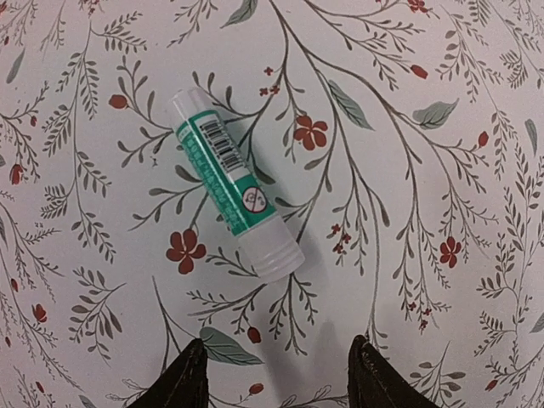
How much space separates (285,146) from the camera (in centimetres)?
12.3

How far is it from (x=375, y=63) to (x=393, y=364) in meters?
0.15

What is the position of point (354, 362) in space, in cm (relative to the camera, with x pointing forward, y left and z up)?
(8.6, -2.8, -5.5)

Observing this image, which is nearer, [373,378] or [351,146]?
[373,378]

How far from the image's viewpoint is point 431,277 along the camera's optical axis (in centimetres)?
12.4

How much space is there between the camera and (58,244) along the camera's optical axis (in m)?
0.12

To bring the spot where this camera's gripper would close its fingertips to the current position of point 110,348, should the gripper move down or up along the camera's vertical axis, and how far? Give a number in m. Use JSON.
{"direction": "down", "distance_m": 0.024}

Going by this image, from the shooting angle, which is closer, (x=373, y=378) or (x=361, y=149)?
(x=373, y=378)

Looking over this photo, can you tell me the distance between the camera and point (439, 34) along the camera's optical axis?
126mm

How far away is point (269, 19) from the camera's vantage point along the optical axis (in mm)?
124

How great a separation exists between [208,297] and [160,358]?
1.72 inches

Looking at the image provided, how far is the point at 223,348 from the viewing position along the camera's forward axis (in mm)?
122

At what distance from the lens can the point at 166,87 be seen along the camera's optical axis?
0.12m

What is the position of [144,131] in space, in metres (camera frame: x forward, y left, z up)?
(0.122, 0.059, 0.033)

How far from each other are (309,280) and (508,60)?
182mm

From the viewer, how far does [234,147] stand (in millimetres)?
109

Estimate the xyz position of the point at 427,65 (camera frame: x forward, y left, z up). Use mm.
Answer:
(125, -80, 72)

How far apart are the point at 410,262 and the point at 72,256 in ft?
0.55

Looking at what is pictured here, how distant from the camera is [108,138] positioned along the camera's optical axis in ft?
0.40

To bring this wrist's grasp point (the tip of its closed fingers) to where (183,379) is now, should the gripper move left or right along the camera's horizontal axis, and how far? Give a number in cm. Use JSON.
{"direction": "left", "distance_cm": 2.6}

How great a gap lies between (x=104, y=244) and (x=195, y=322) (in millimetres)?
57

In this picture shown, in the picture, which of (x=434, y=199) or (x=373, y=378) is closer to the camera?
(x=373, y=378)

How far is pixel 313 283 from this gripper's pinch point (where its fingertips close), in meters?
0.04

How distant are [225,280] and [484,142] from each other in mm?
150

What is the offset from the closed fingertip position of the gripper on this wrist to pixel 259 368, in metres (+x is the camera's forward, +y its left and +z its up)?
(0.029, 0.008, -0.026)
